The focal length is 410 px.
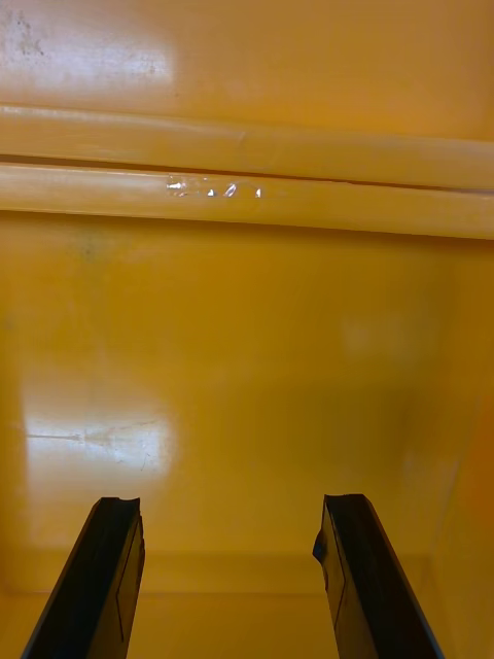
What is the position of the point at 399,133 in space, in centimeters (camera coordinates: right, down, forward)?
(7.6, -8.7, 18.7)

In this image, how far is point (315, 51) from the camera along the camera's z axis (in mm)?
175

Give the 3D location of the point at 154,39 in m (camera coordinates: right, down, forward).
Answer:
(-0.035, -0.120, 0.171)

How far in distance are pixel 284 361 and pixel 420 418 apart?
0.304 feet

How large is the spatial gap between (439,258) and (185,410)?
0.16 m

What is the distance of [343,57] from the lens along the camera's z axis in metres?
0.17

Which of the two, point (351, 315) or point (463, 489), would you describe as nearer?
point (351, 315)

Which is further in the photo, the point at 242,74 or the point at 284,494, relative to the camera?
the point at 284,494

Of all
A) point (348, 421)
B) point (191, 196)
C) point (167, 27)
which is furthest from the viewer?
point (348, 421)

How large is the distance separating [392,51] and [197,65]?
0.282 ft

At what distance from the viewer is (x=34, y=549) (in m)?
0.27

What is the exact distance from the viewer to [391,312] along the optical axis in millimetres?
218

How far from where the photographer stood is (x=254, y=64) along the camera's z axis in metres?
0.18

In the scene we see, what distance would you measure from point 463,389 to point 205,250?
170mm

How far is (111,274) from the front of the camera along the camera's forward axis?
0.21 metres

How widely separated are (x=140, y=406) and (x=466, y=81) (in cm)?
23.0

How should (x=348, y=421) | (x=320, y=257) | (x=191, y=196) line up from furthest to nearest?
1. (x=348, y=421)
2. (x=320, y=257)
3. (x=191, y=196)

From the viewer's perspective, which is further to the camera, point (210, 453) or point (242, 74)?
point (210, 453)

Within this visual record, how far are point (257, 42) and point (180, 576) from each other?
325mm

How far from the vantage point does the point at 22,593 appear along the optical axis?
0.29 m

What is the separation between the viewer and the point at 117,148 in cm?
12.9

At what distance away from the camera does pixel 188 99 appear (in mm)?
180

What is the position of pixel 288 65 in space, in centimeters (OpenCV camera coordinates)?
(2.3, -11.2, 17.6)
